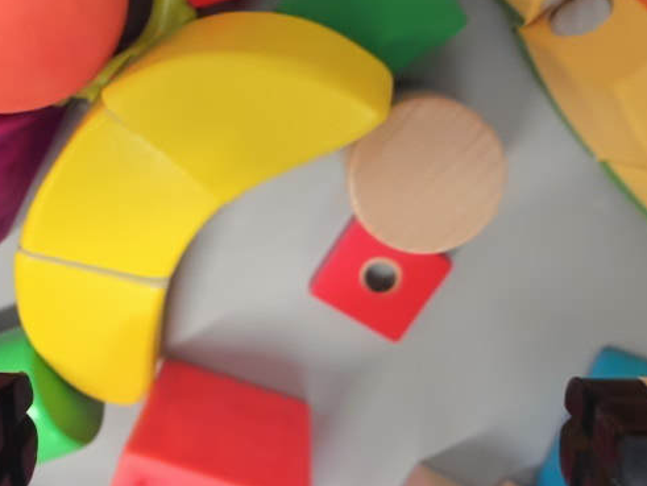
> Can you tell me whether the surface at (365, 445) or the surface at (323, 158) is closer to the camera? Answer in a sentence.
Of the surface at (365, 445) and the surface at (323, 158), the one in front from the camera's view is the surface at (323, 158).
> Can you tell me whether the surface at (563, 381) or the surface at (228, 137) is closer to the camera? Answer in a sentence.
Of the surface at (563, 381) and the surface at (228, 137), the one in front from the camera's view is the surface at (228, 137).
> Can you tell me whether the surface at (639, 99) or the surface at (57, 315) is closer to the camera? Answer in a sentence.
Of the surface at (639, 99) and the surface at (57, 315), the one in front from the camera's view is the surface at (639, 99).
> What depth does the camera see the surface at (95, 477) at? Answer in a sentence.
Measured from the camera, the surface at (95, 477) is 24.9 centimetres away.
